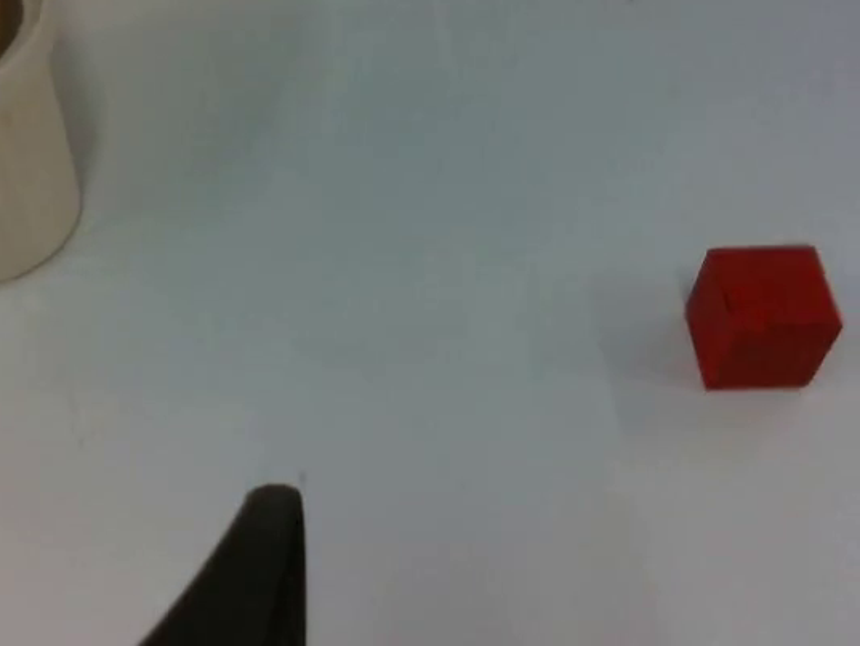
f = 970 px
<question>How much is the width of the red block?</question>
<answer>7.0 cm</answer>
<question>please estimate depth for the red block</question>
<answer>44.3 cm</answer>
